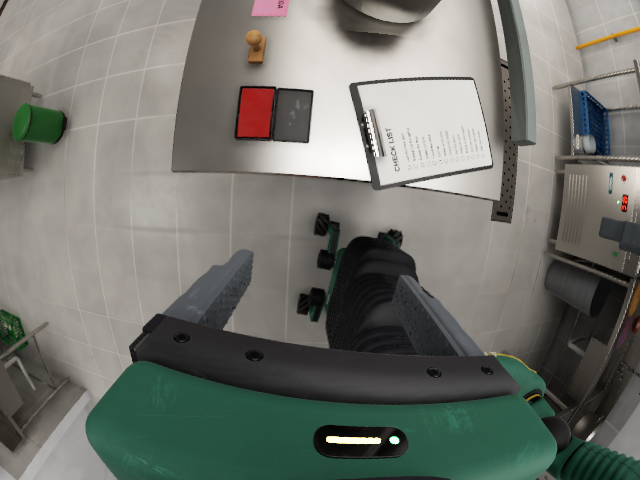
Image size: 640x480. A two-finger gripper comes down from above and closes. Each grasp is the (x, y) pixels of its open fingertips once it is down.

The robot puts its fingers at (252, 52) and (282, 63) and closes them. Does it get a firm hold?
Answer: No

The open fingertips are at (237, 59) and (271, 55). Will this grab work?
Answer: No

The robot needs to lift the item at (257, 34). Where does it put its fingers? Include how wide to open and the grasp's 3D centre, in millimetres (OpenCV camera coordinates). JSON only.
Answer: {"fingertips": [[242, 47], [268, 39]], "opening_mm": 51, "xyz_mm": [-121, -369, 395]}

